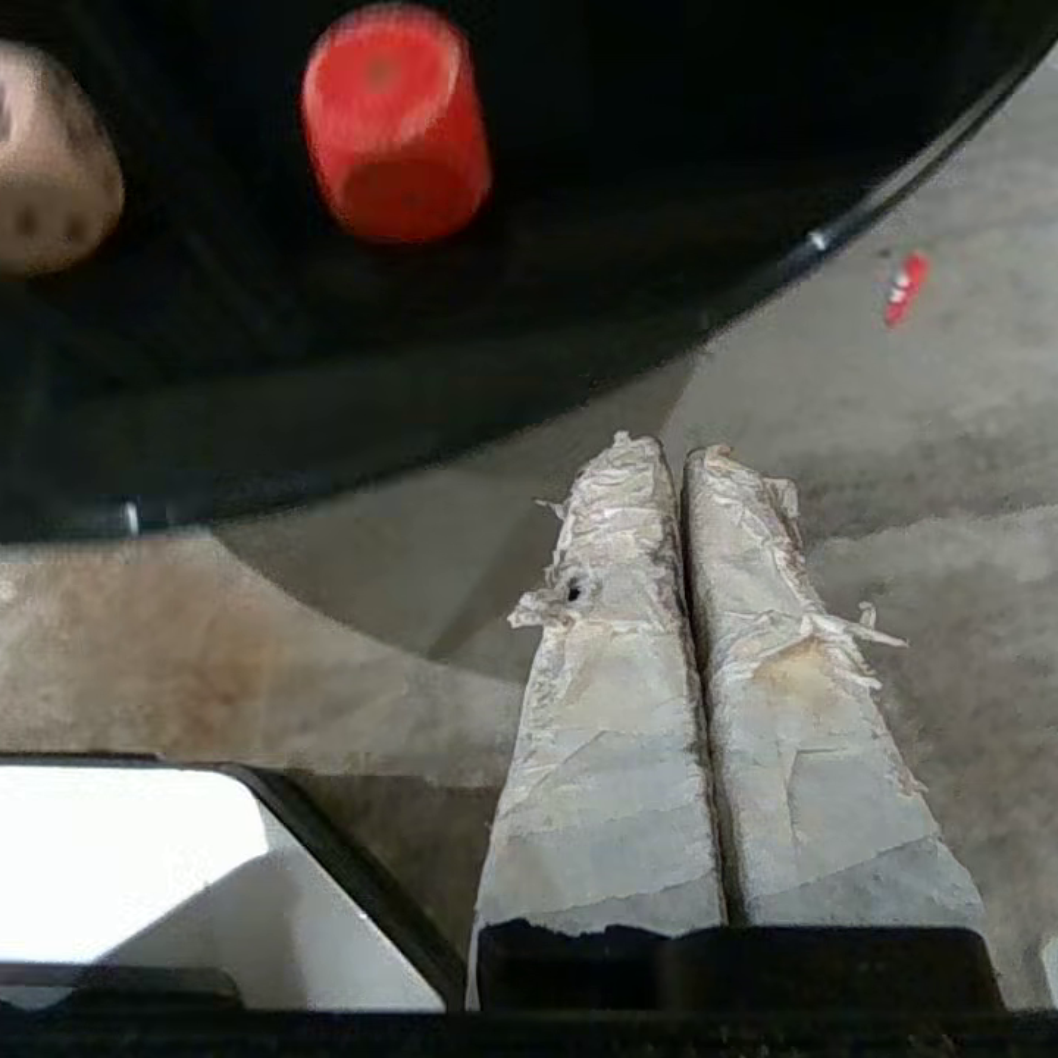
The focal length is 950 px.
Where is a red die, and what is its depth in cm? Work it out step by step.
Location: (397, 122)
Opposite edges: (306, 141), (483, 109)
Apparent size = √((483 - 306)² + (141 - 109)²) = 180 px
True size ≈ 5.5 cm
Distance = focal length × true size / apparent size = 950 × 5.5 / 180 = 29.0 cm
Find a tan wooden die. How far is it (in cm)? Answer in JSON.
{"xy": [6, 157], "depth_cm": 28.6}
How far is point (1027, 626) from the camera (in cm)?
67.7
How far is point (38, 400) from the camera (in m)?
0.31
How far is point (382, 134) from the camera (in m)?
0.28
